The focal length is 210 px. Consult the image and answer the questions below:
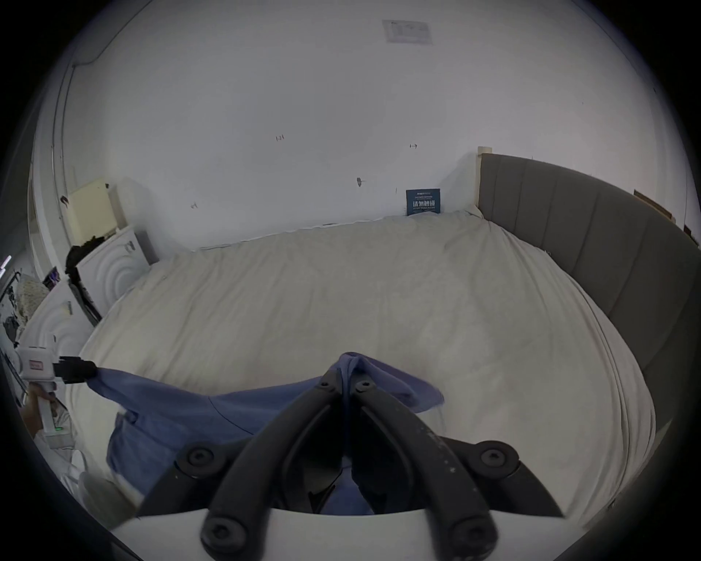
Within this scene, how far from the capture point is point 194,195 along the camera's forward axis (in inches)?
36.43

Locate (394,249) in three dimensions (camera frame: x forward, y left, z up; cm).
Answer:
(63.5, -13.6, 9.9)

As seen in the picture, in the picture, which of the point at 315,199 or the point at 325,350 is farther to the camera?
the point at 315,199

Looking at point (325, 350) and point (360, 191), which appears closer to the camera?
point (325, 350)

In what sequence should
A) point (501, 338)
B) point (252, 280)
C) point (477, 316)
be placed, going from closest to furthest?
point (501, 338) < point (477, 316) < point (252, 280)

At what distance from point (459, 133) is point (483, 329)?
0.938 meters

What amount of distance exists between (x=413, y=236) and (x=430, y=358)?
0.486 metres

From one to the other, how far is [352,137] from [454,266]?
731 mm

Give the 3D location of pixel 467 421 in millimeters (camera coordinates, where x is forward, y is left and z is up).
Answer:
(216, -163, -195)

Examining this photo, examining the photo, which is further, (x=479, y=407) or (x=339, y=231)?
(x=339, y=231)

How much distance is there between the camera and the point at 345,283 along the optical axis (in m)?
0.516

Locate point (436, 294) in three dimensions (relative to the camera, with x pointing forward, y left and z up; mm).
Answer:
(432, -190, -29)

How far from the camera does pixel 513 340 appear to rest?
29.1 centimetres

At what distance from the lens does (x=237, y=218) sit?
3.344 feet

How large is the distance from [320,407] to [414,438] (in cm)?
3.7

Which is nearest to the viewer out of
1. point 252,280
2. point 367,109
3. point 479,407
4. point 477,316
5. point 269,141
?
point 479,407

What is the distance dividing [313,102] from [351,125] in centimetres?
21.2

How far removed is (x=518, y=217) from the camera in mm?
541

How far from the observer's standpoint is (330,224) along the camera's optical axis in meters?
1.029

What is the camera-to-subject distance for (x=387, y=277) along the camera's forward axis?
0.514 meters

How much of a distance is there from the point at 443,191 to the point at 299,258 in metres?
0.772

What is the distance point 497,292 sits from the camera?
0.391 meters

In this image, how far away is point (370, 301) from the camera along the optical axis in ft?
1.473
